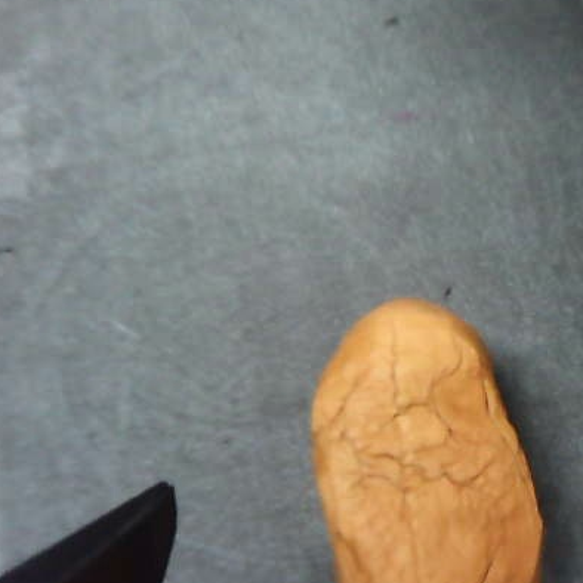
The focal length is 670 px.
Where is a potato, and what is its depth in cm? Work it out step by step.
Location: (426, 493)
Opposite edges: (324, 516), (529, 472)
Apparent span = √((529 − 324)² + (516 − 472)²) = 210 px
Real span ≈ 4.7 cm
Distance = focal length × real span ÷ apparent span = 670 × 4.7 ÷ 210 = 15.0 cm
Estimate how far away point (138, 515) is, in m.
0.107
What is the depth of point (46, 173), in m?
0.227
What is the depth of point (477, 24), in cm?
25.0
